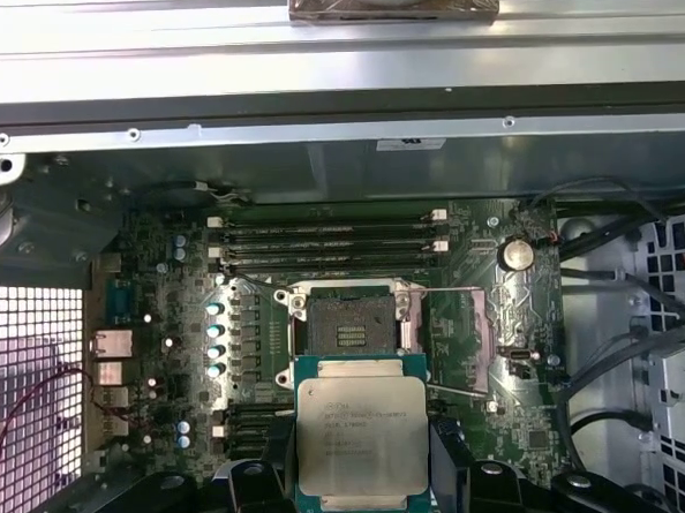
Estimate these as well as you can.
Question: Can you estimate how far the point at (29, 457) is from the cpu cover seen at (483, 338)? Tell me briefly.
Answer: About 10.6 in, straight-line.

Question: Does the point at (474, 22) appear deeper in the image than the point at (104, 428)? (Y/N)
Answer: Y

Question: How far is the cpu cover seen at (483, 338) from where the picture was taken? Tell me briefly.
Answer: The cpu cover seen at (483, 338) sits about 12.1 in away.

